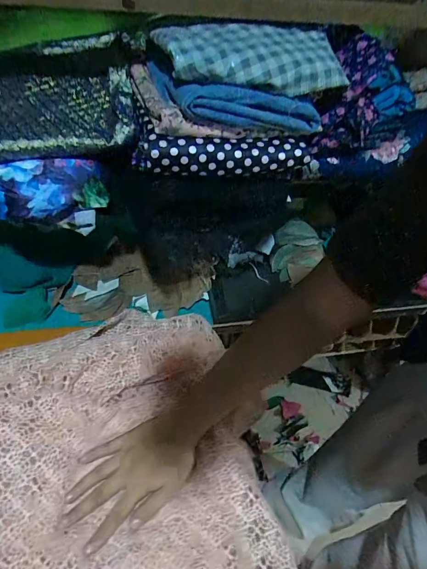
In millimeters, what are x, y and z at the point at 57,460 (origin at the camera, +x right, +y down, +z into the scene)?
(-172, 193, 401)

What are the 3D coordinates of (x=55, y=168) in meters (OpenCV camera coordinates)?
(-0.216, -0.160, 0.501)

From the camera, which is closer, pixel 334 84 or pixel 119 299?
pixel 334 84

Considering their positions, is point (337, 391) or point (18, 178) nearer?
point (18, 178)

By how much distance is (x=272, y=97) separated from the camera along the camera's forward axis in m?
0.456

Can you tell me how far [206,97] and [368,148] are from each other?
29.9 centimetres

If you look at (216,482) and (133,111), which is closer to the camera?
(216,482)

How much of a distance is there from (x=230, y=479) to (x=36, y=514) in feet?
0.673

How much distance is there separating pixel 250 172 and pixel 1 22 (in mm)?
481

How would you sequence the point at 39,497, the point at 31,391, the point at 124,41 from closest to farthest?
1. the point at 39,497
2. the point at 31,391
3. the point at 124,41

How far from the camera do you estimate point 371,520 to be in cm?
76.7

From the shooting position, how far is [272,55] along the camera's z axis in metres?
0.433

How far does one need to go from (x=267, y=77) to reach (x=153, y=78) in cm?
16.6

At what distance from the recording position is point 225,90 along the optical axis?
17.19 inches

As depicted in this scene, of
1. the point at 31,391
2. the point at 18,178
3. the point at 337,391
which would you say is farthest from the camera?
the point at 337,391

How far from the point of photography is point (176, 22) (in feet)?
1.454

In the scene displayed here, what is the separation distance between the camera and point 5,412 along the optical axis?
38.4cm

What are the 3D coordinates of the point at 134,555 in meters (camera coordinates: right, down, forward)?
(-0.077, 0.267, 0.359)

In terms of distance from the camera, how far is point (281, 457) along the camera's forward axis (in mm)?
1117

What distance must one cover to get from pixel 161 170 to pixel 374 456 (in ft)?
1.837

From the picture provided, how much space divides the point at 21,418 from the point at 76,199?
28.7 cm

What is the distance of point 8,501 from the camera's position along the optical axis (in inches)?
14.12

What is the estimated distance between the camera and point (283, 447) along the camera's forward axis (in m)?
1.136
